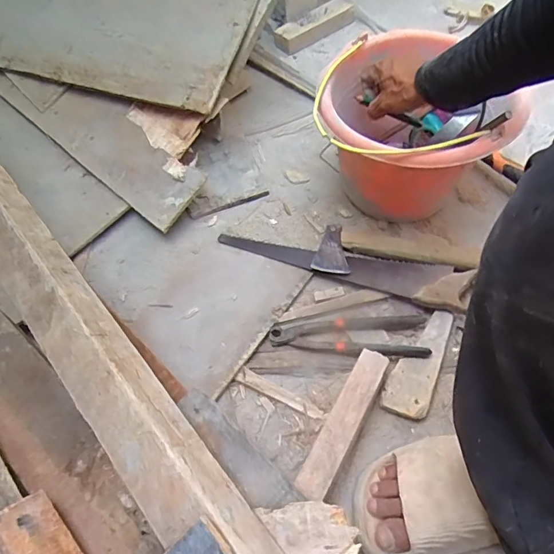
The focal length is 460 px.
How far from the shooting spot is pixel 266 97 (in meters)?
0.94

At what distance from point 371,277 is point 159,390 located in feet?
1.23

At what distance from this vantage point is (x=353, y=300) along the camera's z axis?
68.8 cm

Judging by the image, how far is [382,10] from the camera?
3.577 ft

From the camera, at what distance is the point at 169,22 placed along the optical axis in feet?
2.60

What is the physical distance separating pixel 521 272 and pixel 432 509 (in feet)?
1.22

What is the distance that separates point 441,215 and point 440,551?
0.50 metres

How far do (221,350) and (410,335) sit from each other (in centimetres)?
27.5

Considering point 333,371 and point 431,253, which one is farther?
point 431,253

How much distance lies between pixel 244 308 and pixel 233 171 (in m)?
0.28

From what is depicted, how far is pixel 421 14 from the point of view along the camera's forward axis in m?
1.14

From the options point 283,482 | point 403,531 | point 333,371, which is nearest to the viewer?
point 283,482

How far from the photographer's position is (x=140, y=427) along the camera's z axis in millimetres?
401

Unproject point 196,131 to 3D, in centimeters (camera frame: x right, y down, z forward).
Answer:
(-14.1, -25.3, 79.5)

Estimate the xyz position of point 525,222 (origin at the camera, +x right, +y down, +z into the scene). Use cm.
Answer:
(11.8, -2.6, 21.6)

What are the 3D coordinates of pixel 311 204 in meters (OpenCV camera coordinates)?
(0.059, -0.126, 0.797)

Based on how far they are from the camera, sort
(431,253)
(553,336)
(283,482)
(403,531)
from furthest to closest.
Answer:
(431,253) > (403,531) > (283,482) > (553,336)

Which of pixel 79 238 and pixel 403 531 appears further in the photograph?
pixel 79 238

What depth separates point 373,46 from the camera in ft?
2.25

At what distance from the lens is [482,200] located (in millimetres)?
788

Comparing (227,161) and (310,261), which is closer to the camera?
(310,261)

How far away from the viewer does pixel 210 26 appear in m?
0.77

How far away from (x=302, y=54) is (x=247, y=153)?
0.982 ft
